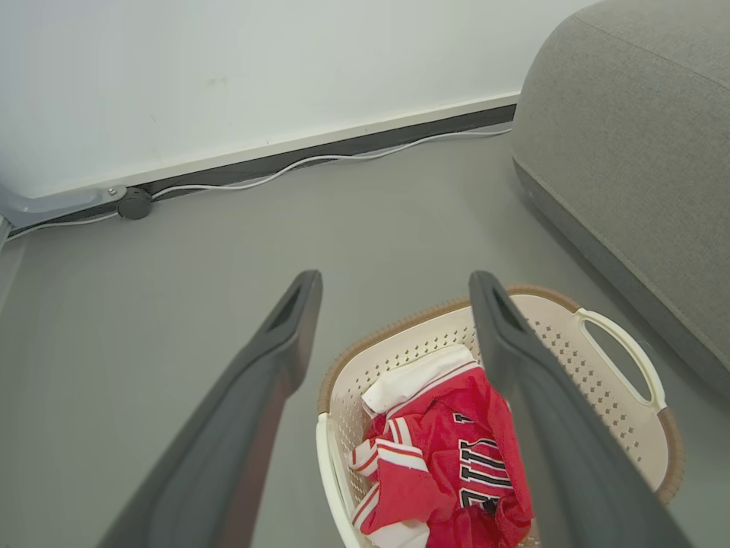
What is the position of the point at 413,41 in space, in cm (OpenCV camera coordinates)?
(8.8, -42.2, 65.2)

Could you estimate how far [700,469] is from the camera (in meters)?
0.395

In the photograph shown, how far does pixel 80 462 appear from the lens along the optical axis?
0.458 m

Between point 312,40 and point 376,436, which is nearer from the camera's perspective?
point 376,436

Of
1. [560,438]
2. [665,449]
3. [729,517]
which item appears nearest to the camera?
[560,438]

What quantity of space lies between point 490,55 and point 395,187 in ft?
1.074

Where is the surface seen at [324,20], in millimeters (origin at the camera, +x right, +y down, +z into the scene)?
(-66, -415, 590)

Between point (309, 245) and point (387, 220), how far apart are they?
0.147 metres

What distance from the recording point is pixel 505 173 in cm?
72.8

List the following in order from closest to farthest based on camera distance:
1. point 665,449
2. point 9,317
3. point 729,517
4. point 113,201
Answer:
point 665,449
point 729,517
point 9,317
point 113,201

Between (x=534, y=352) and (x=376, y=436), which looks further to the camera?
(x=376, y=436)

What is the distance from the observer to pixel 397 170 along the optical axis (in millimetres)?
753

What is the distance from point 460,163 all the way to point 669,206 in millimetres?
440

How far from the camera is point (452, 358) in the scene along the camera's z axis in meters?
0.407

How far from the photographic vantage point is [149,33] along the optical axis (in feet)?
1.764

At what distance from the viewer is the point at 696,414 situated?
0.431m

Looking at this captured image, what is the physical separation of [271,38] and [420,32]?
0.863 feet

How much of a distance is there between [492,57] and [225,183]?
593 millimetres

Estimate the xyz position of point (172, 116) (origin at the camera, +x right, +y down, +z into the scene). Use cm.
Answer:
(-33.1, -27.3, 64.1)

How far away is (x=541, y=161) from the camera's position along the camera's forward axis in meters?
0.527

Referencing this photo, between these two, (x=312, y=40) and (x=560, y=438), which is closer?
(x=560, y=438)

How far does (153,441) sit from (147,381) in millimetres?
85

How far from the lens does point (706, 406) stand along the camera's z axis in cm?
43.4
